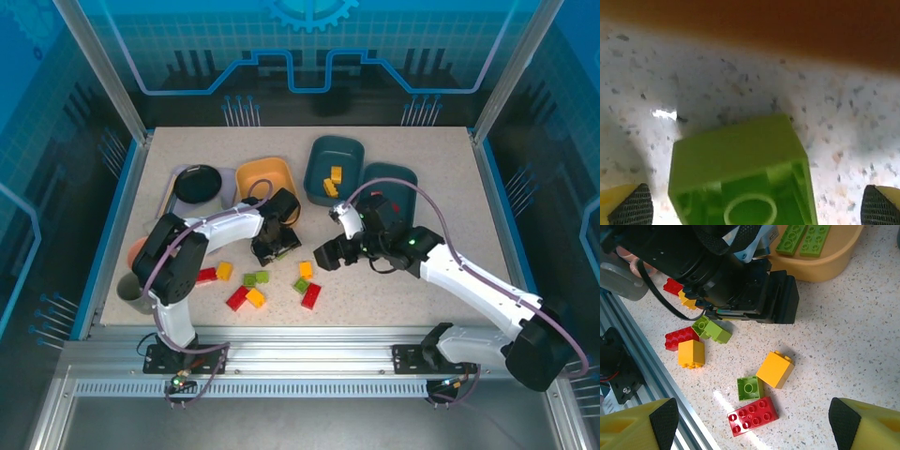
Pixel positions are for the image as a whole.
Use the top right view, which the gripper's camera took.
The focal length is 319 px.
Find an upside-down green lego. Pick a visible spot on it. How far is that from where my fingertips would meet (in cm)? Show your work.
Where the fingertips would meet: at (756, 201), depth ≈ 9.3 cm
Upside-down green lego: at (744, 191), depth ≈ 7.6 cm
Ahead = object depth − fingertip depth = 7.6 − 9.3 = -1.7 cm
Right of the fingertips ≈ -0.3 cm
Down from the fingertips ≈ -0.9 cm
Distance = √(ahead² + right² + down²) = √((-1.7)² + (-0.3)² + (-0.9)²) = 1.9 cm
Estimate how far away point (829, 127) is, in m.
0.097
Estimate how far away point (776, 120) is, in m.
0.086
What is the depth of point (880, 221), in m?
0.080
